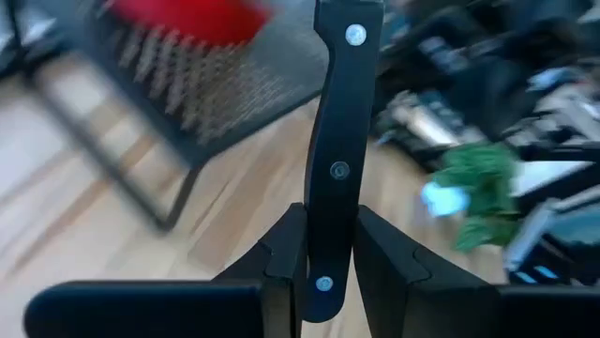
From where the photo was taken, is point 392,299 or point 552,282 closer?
point 392,299

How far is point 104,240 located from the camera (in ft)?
0.87

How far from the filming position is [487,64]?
0.28m

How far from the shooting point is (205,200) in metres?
0.33

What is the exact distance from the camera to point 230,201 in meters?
0.35

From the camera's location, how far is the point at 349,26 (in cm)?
8.5

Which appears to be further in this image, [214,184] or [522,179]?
[522,179]

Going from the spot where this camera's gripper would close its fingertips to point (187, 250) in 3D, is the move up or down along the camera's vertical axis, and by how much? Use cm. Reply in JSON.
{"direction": "down", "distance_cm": 5.7}

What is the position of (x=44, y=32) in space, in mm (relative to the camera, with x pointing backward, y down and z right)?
(-317, -147, -272)

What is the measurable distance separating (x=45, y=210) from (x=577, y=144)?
2.337 ft

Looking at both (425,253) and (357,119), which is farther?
(357,119)

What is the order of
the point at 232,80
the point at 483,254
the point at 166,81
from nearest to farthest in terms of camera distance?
1. the point at 166,81
2. the point at 232,80
3. the point at 483,254

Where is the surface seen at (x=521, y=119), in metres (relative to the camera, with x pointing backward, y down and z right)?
(-0.286, -0.050, 0.209)

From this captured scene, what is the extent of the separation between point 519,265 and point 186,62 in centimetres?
79.4

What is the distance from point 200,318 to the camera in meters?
0.04

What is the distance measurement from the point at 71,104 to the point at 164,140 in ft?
0.67

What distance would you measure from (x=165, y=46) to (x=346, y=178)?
0.21 metres

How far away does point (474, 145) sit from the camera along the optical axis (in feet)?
1.52

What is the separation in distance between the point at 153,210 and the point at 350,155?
0.27 meters

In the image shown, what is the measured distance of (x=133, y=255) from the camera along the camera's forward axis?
0.883 ft

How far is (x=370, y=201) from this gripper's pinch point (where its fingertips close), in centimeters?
37.4

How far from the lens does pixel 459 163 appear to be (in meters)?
0.46

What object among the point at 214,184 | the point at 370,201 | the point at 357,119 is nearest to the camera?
the point at 357,119

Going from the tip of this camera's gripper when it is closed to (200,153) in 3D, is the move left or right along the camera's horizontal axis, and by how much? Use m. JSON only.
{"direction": "left", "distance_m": 0.076}

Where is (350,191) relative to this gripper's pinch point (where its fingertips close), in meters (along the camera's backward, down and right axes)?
(0.015, -0.013, 0.005)

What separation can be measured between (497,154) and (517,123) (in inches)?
7.45

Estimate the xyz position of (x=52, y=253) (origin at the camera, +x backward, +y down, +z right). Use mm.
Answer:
(-242, 65, -201)
